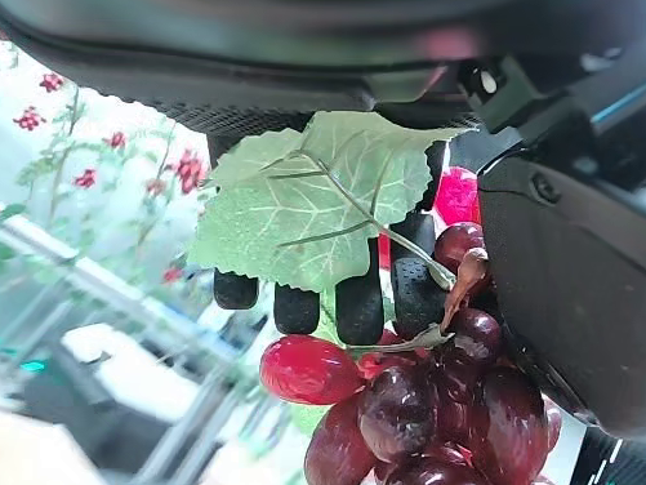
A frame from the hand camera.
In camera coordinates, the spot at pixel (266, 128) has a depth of 3.8 inches.
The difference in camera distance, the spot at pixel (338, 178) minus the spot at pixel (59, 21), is 2.3 inches.
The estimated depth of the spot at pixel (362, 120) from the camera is 4.0 inches.
